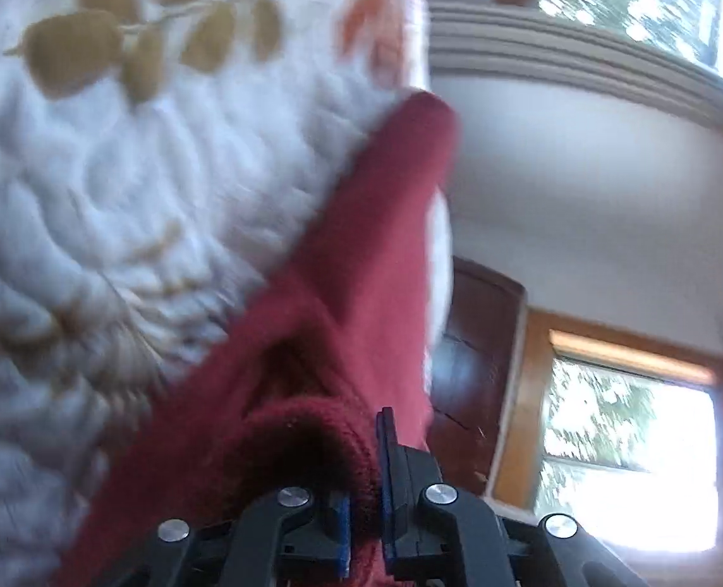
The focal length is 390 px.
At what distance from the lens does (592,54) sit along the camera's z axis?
1188 millimetres

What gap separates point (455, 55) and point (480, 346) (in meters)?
1.293

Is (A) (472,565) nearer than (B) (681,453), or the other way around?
(A) (472,565)

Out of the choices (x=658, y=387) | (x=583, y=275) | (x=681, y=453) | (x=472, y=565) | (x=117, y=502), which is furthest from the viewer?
(x=583, y=275)

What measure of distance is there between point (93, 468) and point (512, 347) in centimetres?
172.7

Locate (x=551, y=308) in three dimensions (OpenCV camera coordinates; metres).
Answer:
(0.960, 0.062, 1.797)

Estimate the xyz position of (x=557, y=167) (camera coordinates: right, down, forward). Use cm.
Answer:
(100.7, -66.5, 175.0)

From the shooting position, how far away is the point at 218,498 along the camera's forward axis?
0.299ft

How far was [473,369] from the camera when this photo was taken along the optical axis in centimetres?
153.1

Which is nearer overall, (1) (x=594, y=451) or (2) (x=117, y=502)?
(2) (x=117, y=502)

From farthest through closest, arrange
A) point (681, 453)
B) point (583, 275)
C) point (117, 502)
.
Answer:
point (583, 275) > point (681, 453) > point (117, 502)

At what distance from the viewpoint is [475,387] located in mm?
1484

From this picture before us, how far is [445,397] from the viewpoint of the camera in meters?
1.436

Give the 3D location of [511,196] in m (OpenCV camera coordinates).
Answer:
(0.835, -0.550, 2.013)

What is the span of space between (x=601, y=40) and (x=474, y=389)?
1591 millimetres

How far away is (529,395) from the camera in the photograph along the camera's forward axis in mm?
1510

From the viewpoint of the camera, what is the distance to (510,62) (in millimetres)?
1379

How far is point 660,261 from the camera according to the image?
184.9 centimetres

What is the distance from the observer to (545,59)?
4.274 feet

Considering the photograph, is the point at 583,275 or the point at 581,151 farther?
the point at 583,275

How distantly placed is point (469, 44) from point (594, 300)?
141.1 cm

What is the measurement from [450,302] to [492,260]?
0.507m

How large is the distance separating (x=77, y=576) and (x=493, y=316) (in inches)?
70.16
